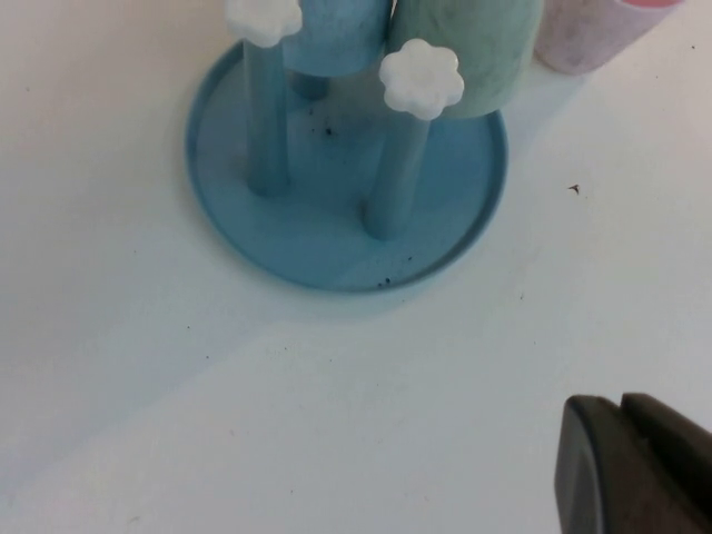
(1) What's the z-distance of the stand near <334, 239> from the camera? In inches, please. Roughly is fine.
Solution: 15 in or so.
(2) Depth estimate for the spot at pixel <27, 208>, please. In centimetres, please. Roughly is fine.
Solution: The spot at pixel <27, 208> sits about 38 cm away.
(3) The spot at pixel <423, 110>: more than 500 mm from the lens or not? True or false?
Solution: false
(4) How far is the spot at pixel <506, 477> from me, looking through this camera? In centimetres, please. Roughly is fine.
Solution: About 34 cm.
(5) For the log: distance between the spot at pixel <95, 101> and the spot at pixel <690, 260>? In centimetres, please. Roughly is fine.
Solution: About 36 cm.
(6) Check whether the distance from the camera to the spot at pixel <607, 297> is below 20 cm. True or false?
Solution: false
